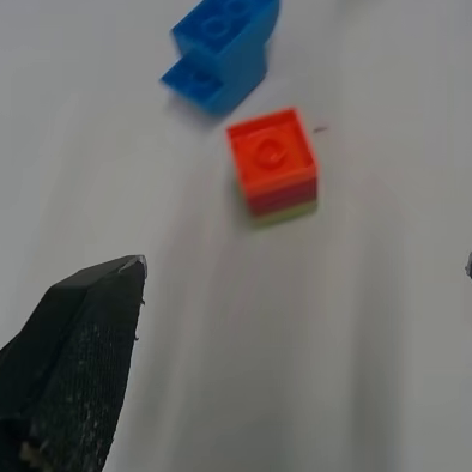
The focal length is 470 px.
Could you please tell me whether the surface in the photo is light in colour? Yes, the surface is a pale whitish grey.
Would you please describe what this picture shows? A slightly blurry view shows a small stack with an orange-red top and a greenish base, a blue toy brick piece behind it, and a dark gripper finger at the lower left, all over a pale surface.
teleop here, will the red brick seen at (272, 159) fit between the pads at 1 centimetre open? (Y/N) N
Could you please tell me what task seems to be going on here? The gripper seems to be getting ready to pick up or move toy building bricks.
